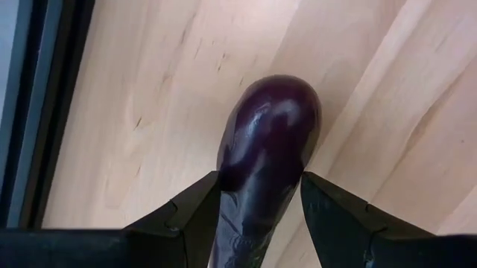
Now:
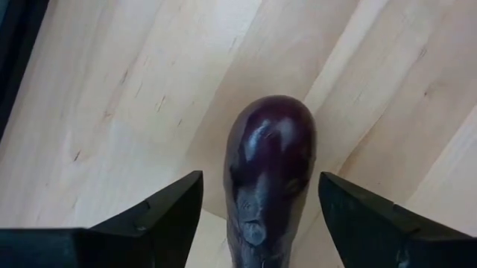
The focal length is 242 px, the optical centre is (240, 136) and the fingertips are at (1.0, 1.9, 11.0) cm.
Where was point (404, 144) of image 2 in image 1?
out of view
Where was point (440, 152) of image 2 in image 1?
out of view
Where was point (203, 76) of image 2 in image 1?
[265, 30]
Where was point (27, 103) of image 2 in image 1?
[91, 68]
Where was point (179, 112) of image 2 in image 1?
[241, 70]
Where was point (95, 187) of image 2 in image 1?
[157, 152]
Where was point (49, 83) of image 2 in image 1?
[110, 46]
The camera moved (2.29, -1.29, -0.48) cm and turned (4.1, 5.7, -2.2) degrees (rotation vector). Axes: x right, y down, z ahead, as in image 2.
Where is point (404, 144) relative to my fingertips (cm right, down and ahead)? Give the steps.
Match in image 1: out of view, so can't triangulate
Depth ≈ 14.8 cm
Right of the camera = (x - centre x) · depth / focal length = (404 - 240) · 14.8 / 242 = 10.0 cm
Down from the camera = (y - centre y) · depth / focal length = (144 - 136) · 14.8 / 242 = 0.5 cm
Offset = (right, down, depth) - fingertips = (10.0, 0.5, 14.8) - (1.0, 1.9, 11.0) = (9.0, -1.4, 3.8) cm
Between the fingers? no
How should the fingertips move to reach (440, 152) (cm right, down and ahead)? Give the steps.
Match in image 1: out of view, so can't triangulate
Depth ≈ 15.0 cm
Right of the camera ≈ 12.6 cm
Down from the camera ≈ 1.0 cm
Offset = (right, down, depth) - fingertips = (12.6, 1.0, 15.0) - (1.0, 1.9, 11.0) = (11.6, -0.9, 4.0) cm
Between the fingers? no
